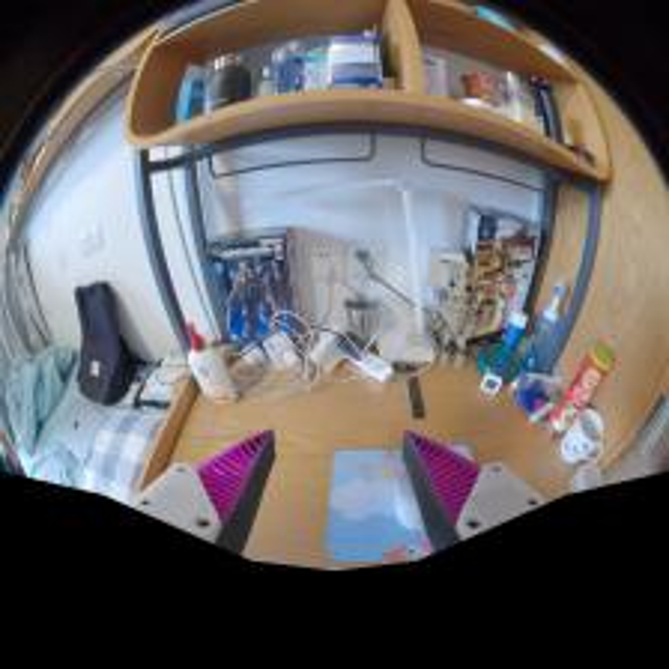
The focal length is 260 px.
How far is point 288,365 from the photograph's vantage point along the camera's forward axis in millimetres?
613

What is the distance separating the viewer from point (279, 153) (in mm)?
464

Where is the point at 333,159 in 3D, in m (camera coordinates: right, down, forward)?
(-0.004, -0.302, 0.381)

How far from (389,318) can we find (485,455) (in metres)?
0.42

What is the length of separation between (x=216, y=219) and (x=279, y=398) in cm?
45.9

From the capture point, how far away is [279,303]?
60.4cm

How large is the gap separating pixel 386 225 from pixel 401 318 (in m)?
0.25

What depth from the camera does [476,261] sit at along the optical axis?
513mm

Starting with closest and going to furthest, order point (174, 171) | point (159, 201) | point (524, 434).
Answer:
1. point (524, 434)
2. point (174, 171)
3. point (159, 201)

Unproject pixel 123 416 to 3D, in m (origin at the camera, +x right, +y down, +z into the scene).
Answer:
(-0.633, 0.249, 0.552)

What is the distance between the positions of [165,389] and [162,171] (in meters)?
0.56

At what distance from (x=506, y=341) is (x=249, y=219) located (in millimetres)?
729

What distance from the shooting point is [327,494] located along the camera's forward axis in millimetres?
375

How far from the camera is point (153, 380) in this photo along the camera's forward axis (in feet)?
2.09

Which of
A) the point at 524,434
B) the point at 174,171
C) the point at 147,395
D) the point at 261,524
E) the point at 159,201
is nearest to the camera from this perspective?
the point at 261,524

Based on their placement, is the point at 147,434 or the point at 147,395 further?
the point at 147,395

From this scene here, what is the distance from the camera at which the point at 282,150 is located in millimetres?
460

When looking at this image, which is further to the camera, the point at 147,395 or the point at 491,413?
the point at 147,395

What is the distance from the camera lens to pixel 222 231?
1.885 ft

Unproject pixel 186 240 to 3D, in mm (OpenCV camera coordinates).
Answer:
(-392, -246, 578)

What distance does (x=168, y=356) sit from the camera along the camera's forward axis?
726 millimetres

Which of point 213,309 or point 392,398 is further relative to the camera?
point 213,309

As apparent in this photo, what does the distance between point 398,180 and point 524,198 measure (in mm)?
368
